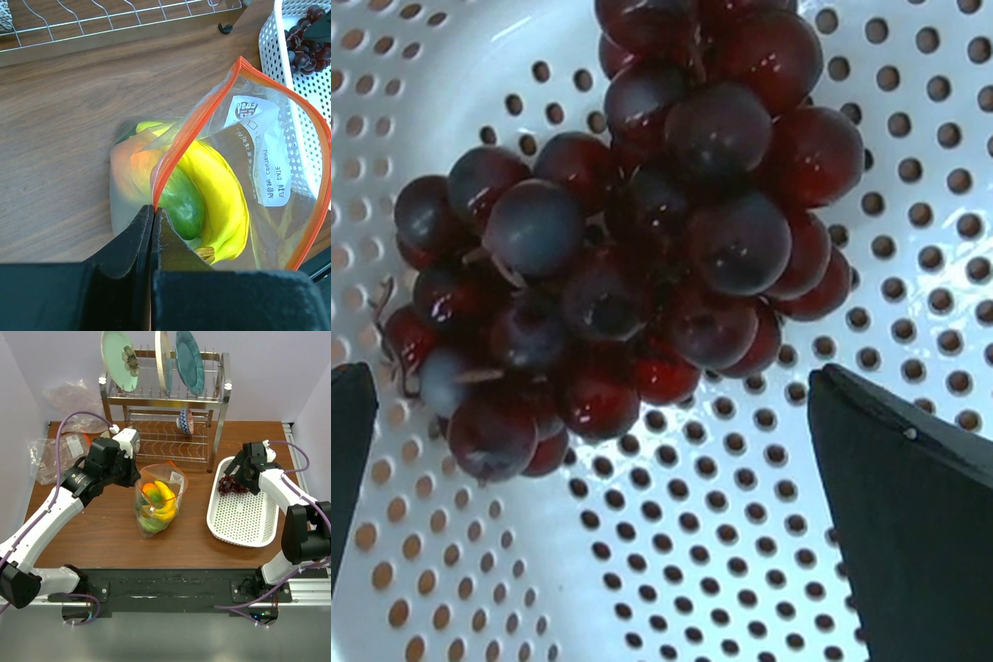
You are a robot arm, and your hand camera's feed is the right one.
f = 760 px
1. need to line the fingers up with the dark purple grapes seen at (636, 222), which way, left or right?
Easy: right.
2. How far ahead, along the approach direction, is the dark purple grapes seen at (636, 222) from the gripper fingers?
28 mm.
